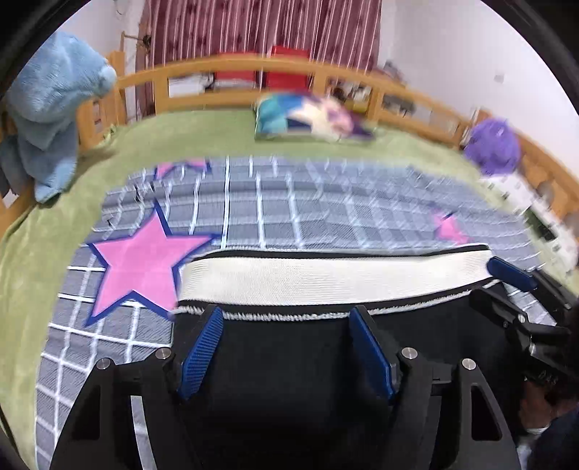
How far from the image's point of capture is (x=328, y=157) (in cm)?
48.3

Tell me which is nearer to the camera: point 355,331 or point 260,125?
point 355,331

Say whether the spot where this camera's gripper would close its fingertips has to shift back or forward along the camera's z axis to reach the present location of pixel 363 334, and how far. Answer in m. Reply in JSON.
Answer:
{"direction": "back", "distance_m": 0.037}

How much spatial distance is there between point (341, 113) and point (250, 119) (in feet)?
1.00

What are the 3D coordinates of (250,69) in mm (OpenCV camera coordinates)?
(-136, -699, 639)

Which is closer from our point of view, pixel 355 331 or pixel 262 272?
pixel 355 331

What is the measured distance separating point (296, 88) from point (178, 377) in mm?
2163

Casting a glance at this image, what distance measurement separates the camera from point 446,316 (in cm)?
13.9

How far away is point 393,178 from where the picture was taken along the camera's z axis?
1.437 ft

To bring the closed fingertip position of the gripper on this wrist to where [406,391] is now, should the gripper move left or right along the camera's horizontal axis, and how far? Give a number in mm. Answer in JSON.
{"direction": "right", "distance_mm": 38}

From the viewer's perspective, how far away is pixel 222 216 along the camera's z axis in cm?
27.7

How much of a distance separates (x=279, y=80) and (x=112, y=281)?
2.05 meters

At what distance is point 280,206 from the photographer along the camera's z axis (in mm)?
298

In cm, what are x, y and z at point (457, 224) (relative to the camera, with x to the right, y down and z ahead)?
(33.1, -5.3, 33.7)

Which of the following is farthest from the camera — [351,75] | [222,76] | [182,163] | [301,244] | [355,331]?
[222,76]

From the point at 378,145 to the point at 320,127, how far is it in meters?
0.23

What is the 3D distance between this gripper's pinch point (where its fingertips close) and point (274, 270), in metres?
0.03

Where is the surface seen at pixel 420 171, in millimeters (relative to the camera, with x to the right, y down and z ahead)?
(371, -222, 506)

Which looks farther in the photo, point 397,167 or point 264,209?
point 397,167

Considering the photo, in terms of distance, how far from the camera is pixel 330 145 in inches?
21.87

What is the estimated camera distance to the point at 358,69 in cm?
167.0

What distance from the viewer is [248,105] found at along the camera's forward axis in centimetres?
75.9

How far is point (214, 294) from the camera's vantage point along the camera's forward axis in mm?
126

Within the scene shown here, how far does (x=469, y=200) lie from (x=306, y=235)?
1.771ft

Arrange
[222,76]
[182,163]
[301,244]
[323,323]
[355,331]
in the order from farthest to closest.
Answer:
[222,76] > [182,163] > [301,244] > [323,323] > [355,331]

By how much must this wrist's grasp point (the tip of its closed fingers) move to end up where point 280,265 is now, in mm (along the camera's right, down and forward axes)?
(-4, -26, 12)

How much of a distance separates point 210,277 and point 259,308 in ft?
0.12
